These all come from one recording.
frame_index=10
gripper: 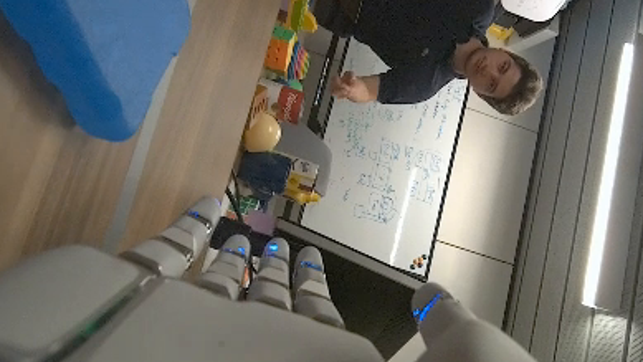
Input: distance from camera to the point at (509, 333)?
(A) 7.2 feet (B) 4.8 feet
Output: A
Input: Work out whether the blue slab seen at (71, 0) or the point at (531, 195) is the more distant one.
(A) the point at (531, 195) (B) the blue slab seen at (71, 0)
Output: A
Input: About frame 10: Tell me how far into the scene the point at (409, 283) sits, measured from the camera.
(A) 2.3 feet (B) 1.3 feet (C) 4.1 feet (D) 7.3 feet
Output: A
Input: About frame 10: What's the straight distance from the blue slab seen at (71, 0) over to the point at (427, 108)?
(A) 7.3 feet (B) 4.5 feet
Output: A
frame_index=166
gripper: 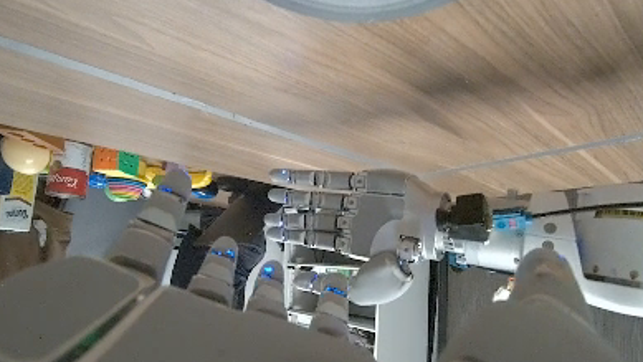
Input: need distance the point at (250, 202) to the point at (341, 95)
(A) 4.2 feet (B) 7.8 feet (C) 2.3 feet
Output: C
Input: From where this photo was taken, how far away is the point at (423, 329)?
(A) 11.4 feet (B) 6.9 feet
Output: B
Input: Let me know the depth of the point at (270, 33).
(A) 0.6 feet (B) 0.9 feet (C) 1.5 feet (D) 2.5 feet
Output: B
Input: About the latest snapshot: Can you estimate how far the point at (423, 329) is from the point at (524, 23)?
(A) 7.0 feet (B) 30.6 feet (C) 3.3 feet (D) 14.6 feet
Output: A
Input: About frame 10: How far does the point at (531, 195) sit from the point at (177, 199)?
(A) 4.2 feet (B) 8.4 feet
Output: B
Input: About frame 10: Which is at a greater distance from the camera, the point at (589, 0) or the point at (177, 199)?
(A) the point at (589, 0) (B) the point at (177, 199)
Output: A
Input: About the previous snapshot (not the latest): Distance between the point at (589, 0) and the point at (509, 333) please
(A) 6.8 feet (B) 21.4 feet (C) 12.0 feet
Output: A
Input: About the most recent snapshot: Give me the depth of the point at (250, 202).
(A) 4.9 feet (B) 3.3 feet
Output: B
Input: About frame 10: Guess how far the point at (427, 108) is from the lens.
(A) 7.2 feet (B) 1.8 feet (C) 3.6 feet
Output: A
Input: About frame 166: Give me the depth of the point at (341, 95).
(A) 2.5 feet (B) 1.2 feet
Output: B
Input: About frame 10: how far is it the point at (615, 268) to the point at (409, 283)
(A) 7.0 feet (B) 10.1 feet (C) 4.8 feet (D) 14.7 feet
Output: C
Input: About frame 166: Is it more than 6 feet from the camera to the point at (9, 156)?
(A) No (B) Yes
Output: A
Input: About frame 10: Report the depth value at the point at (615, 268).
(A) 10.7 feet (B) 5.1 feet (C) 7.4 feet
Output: B
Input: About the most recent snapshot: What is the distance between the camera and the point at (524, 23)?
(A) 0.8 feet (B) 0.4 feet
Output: A
